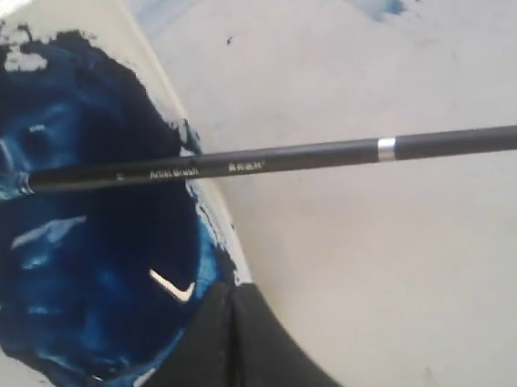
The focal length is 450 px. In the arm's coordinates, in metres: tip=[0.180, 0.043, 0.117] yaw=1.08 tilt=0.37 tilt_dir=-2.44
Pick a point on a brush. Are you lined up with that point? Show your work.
Brush: at (253, 163)
Going straight down, the gripper lands at: (301, 221)
Offset right in the image ≈ -0.019 m
Offset up in the image ≈ 0.031 m
Image right, in the arm's axes = (cos(yaw), sin(yaw)) = (cos(1.08), sin(1.08)) = (0.471, 0.882)
Image up, in the arm's axes = (-sin(yaw), cos(yaw)) = (-0.882, 0.471)
Move = offset right × image right + offset up × image up = -0.019 × (0.471, 0.882) + 0.031 × (-0.882, 0.471) = (-0.036, -0.002) m
Goal = tip + move = (0.180, 0.043) + (-0.036, -0.002) = (0.144, 0.041) m
Length of the move = √((-0.036)² + (-0.002)²) = 0.036 m
Lined up (within 0.02 m)? 0.036 ≥ 0.02, so no
